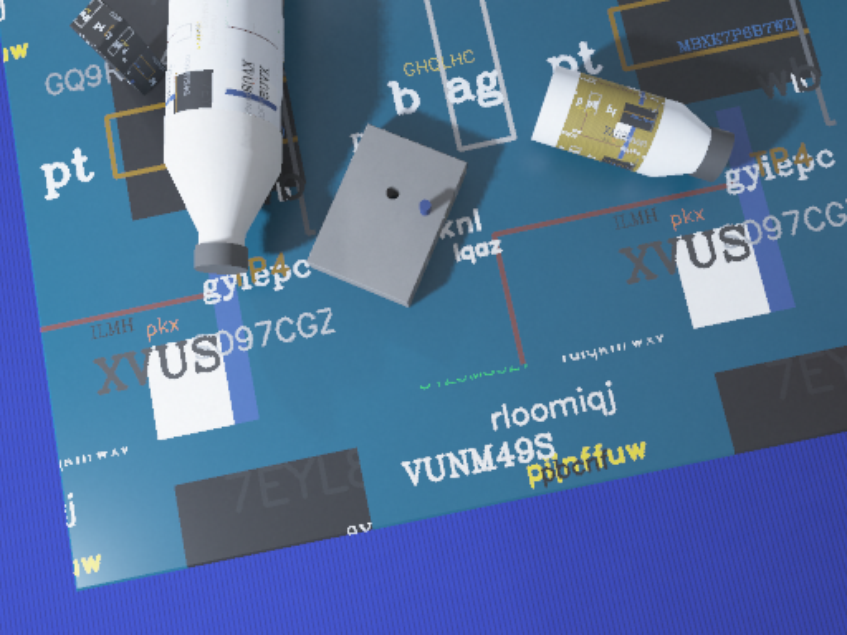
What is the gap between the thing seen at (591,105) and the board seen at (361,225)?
About 4.2 cm
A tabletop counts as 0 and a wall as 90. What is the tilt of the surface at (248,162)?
About 51 deg
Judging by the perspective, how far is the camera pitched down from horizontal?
About 83 deg
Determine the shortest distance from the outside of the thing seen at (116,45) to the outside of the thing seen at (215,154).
About 1.7 cm
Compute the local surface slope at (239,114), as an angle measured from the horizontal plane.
About 32 deg
